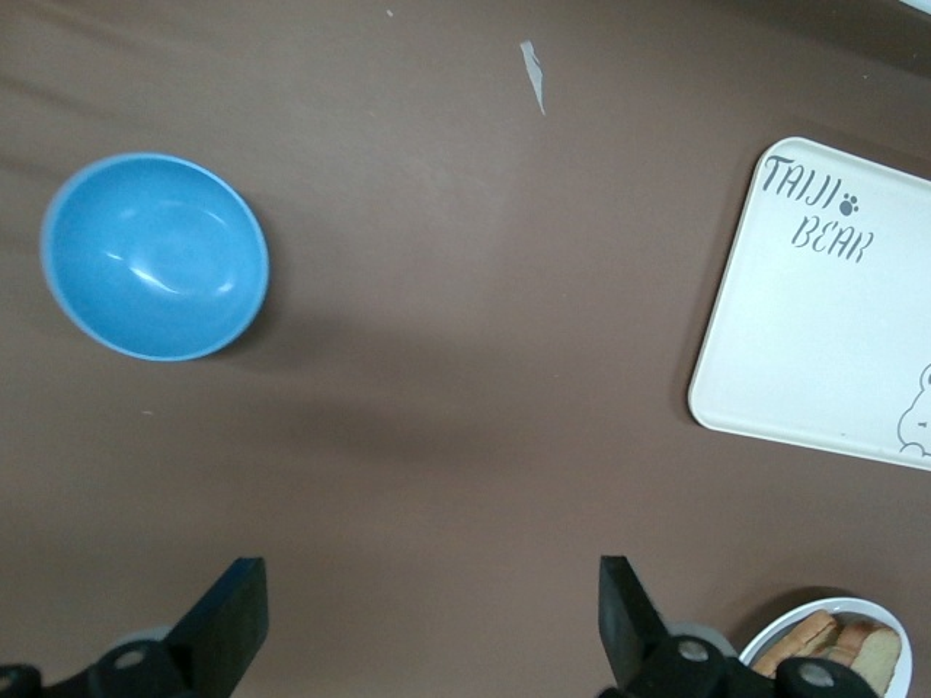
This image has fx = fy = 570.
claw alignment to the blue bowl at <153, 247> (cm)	left 21.3; up 11.8
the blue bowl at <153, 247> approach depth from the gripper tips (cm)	24.1
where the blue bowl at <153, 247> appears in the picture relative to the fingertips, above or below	above
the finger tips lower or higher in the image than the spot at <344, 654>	higher
